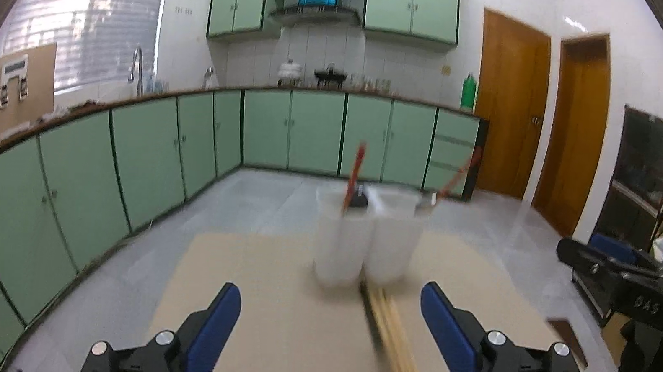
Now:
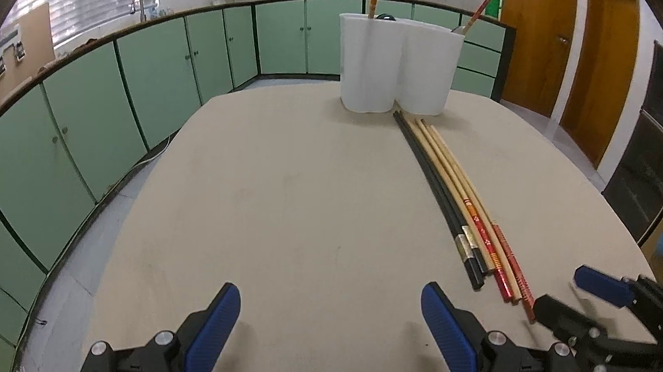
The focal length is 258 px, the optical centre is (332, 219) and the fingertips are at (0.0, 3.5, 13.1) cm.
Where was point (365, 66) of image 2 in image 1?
[336, 254]
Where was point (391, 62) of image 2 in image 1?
[359, 247]
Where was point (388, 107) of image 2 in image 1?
[356, 273]
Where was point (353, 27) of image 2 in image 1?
[327, 224]
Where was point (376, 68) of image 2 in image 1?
[346, 254]
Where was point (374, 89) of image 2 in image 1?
[344, 267]
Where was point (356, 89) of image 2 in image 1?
[327, 268]
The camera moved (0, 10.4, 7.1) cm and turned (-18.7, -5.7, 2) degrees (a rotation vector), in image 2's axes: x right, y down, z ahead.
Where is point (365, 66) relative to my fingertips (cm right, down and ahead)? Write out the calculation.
In image 1: (336, 254)
Lens distortion: too large to triangulate
Estimated depth ≈ 24.8 cm
Right of the camera ≈ 3.6 cm
Down from the camera ≈ -16.9 cm
From the fingertips = (right, down, depth) - fingertips = (3.6, -16.9, 24.8) - (0.0, 3.5, 13.1) = (3.6, -20.4, 11.7) cm
If I closed now, would that point be between the fingertips? no
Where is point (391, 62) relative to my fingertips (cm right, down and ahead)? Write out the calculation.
In image 1: (359, 247)
Lens distortion: too large to triangulate
Estimated depth ≈ 24.7 cm
Right of the camera ≈ 6.6 cm
Down from the camera ≈ -17.7 cm
From the fingertips = (right, down, depth) - fingertips = (6.6, -17.7, 24.7) - (0.0, 3.5, 13.1) = (6.6, -21.2, 11.6) cm
If I closed now, would that point be between the fingertips? no
